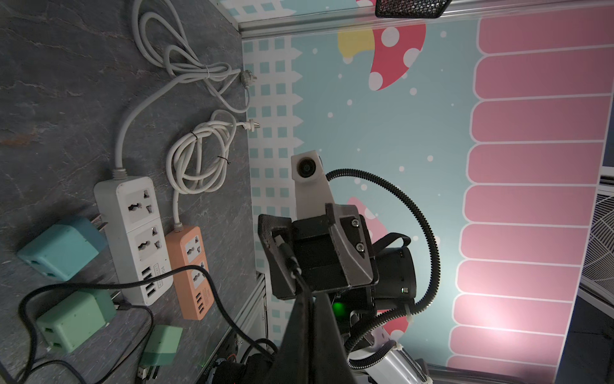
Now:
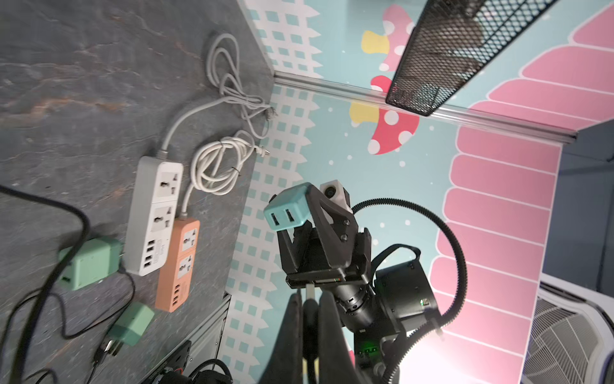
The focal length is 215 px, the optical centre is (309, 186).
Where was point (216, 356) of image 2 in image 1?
[266, 330]
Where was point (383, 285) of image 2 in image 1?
moved
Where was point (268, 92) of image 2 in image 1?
[237, 54]
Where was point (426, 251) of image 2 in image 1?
[456, 183]
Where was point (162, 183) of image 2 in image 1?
[131, 207]
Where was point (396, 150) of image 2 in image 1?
[403, 76]
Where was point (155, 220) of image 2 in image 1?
[140, 247]
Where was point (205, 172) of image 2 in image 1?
[188, 172]
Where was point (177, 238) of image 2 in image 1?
[177, 253]
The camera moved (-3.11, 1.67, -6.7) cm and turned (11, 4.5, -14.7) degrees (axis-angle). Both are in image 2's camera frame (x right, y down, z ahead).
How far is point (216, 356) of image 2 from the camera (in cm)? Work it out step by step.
In image 1: (266, 330)
Lens distortion: small, but non-square pixels can throw off triangulation
Depth by eye ≈ 72.4 cm
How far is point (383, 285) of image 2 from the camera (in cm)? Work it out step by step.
In image 1: it moved, so can't triangulate
Depth by eye ≈ 27.8 cm
